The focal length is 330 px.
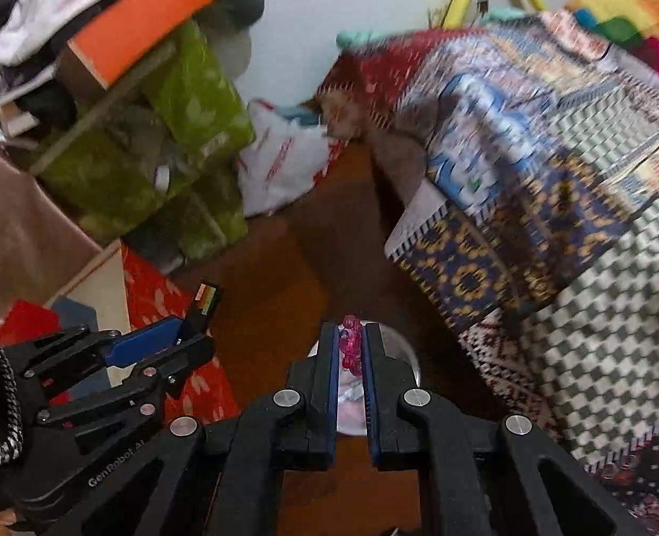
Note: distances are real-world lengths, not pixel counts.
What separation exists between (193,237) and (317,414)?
0.848 meters

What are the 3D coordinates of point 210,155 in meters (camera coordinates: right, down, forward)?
(-0.231, -0.214, 0.578)

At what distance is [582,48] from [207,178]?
0.926 meters

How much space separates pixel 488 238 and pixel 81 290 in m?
0.743

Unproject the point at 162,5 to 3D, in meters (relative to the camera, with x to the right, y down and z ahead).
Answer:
(-0.242, -0.362, 0.304)

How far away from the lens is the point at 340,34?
2.498 feet

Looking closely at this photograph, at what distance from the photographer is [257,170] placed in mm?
853

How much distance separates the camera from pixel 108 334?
0.162 metres

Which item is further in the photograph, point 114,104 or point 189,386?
point 189,386

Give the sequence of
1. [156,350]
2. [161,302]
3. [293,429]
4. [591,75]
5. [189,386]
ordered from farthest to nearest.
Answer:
[161,302]
[189,386]
[591,75]
[156,350]
[293,429]

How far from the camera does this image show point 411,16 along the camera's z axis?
881 millimetres

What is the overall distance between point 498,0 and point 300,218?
1232mm

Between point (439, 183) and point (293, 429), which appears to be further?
point (439, 183)

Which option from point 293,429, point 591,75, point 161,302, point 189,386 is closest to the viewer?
point 293,429

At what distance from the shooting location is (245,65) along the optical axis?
86.8 centimetres

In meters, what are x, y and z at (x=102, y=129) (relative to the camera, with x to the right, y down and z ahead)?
(-0.394, -0.231, 0.427)

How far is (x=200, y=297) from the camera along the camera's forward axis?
190 millimetres

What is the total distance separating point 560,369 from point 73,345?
0.391 metres

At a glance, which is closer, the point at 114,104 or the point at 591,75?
the point at 591,75

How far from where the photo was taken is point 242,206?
0.909 m

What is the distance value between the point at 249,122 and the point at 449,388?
26.49 inches

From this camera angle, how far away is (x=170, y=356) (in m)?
0.153

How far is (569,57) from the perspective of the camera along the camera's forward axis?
339 millimetres
